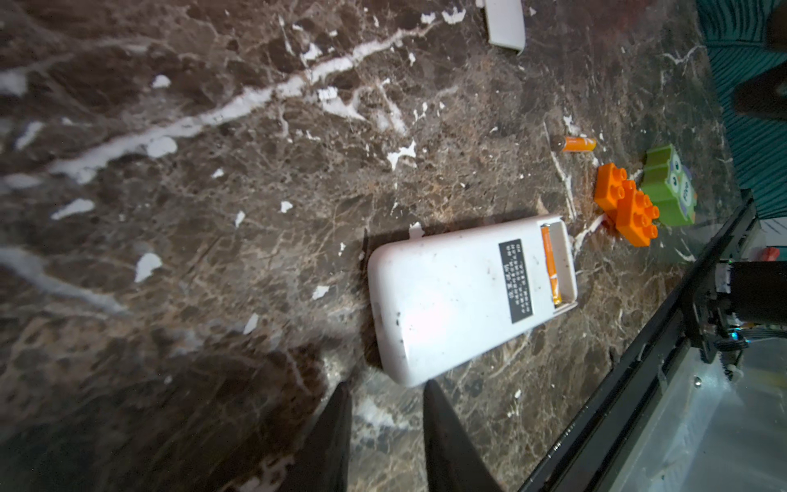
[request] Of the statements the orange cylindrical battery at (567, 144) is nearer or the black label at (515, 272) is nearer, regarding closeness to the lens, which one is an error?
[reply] the orange cylindrical battery is nearer
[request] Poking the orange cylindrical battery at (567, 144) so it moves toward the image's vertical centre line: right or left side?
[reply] right
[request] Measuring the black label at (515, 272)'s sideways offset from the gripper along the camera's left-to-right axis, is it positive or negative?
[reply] positive
